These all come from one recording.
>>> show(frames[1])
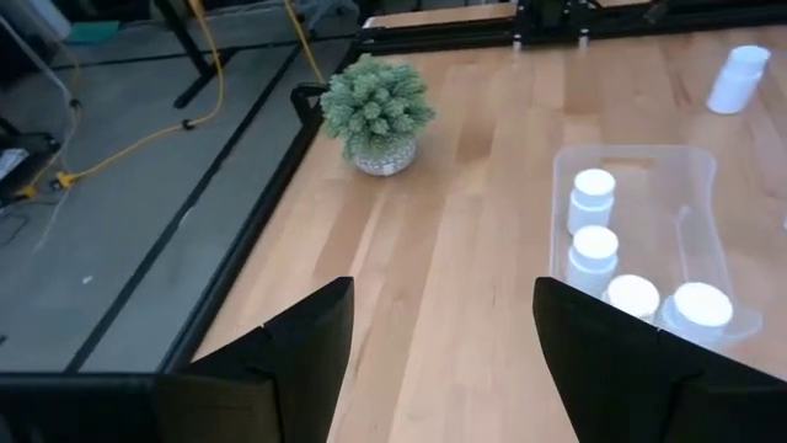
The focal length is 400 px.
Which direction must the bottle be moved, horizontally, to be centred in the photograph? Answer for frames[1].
left
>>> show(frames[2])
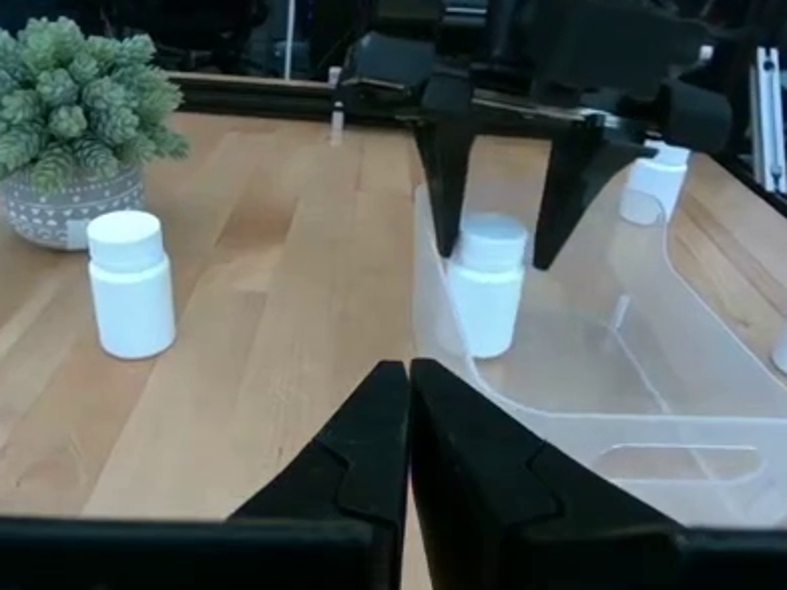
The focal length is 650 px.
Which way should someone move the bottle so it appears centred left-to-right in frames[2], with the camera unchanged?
right
